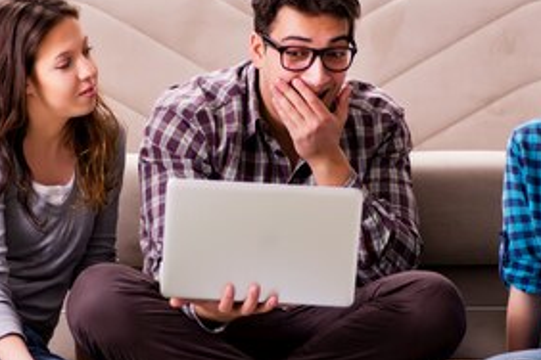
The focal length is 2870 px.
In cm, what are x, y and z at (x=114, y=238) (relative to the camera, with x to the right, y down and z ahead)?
(-24, 9, 442)

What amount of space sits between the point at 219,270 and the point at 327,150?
1.12 ft

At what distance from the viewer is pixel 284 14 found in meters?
4.06

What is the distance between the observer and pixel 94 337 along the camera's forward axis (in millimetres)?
4144

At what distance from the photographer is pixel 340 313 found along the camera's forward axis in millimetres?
4227

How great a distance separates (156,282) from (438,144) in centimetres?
163

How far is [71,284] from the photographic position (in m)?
4.40

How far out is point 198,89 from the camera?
14.4 feet

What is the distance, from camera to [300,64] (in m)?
4.06

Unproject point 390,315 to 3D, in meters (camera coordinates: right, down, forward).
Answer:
(0.18, 0.20, 4.18)

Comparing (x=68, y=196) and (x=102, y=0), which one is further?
(x=102, y=0)

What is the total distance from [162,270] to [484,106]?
2011 millimetres

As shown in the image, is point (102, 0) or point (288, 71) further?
point (102, 0)

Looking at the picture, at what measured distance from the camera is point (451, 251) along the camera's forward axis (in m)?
4.91

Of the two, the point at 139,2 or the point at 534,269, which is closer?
the point at 534,269

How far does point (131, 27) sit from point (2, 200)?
1575 millimetres

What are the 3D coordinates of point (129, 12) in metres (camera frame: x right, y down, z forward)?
(-0.28, -0.34, 5.75)

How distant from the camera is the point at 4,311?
4.10 meters

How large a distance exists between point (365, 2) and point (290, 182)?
149cm

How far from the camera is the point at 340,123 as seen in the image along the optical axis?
4148mm

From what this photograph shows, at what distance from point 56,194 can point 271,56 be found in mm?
413
